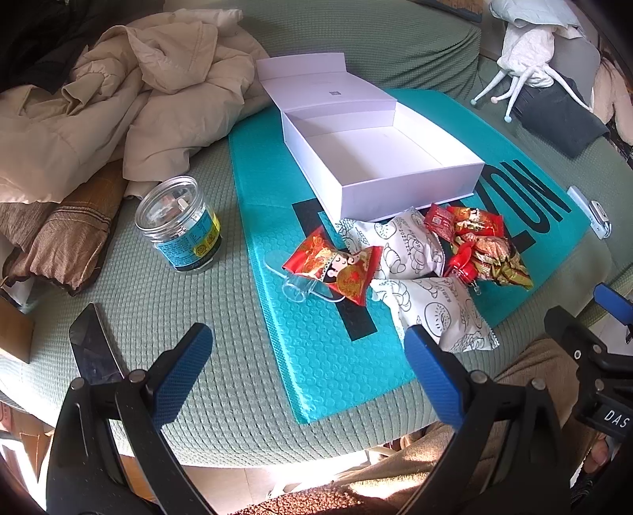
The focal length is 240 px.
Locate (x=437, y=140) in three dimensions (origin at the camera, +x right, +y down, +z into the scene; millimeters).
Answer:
(204, -180, 316)

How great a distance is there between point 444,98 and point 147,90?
0.740m

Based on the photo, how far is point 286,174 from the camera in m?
0.323

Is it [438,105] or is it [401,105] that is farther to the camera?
[438,105]

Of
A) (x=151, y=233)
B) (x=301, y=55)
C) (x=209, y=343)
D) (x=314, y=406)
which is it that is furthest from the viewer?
(x=301, y=55)

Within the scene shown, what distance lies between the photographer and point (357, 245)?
0.225m

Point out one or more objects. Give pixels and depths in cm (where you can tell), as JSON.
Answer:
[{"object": "beige jacket", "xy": [119, 99]}, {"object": "crumpled gold wrapper", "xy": [503, 262], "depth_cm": 17.4}, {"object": "teal bubble mailer", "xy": [317, 349], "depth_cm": 18.8}, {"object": "red snack packet", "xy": [336, 267], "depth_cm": 18.7}, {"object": "glass jar", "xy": [180, 224]}, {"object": "phone", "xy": [93, 349]}]

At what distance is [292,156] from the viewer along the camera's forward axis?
1.148 feet

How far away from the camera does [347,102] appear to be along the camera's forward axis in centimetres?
35.1

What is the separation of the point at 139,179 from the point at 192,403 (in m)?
0.345

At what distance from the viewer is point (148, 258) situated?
0.262 m

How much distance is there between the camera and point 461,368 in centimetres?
7.0

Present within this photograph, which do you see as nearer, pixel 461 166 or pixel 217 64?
pixel 461 166

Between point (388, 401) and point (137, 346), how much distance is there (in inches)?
9.70

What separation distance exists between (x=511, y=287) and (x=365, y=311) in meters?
0.180

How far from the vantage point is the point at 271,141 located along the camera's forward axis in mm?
385

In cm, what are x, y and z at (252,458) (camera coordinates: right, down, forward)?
(-5.0, 18.4, 15.7)

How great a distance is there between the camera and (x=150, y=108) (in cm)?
29.8
